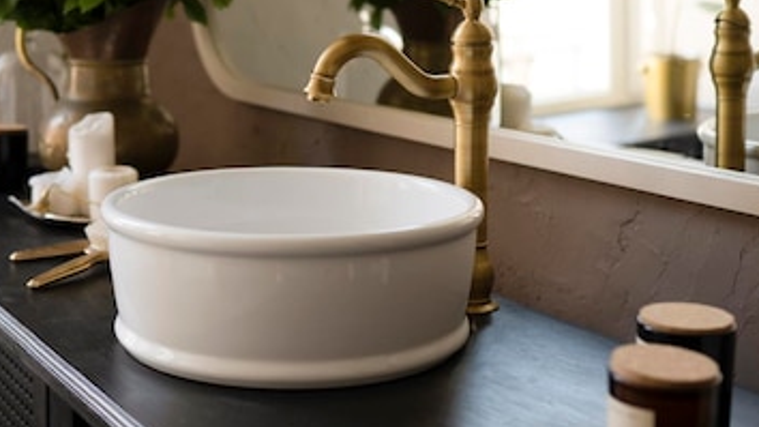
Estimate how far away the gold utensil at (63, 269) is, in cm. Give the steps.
Edges: (31, 290), (106, 249)
Real size ≈ 8.7 cm
Apparent size = √((106 − 31)² + (290 − 249)²) = 85 px
Focal length ≈ 1410 px
Distance = focal length × real size ÷ apparent size = 1410 × 8.7 ÷ 85 = 144.3 cm
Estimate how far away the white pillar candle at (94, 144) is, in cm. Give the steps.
Edges: (84, 116), (84, 177)
Real size ≈ 7.3 cm
Apparent size = 177 − 116 = 61 px
Distance = focal length × real size ÷ apparent size = 1410 × 7.3 ÷ 61 = 168.7 cm
